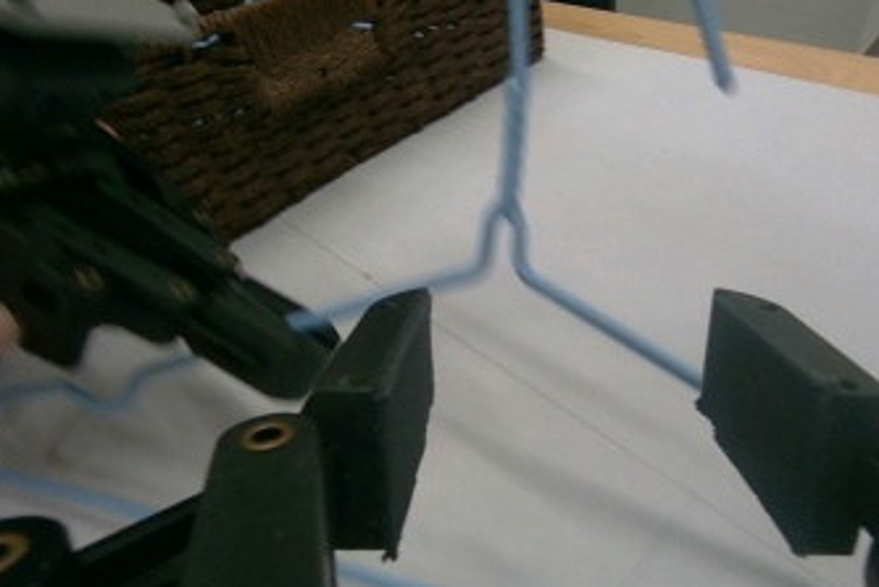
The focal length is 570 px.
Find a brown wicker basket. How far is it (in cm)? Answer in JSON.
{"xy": [327, 72], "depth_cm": 33.4}
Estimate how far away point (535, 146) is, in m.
0.37
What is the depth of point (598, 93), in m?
0.41
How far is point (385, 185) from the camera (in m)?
0.36
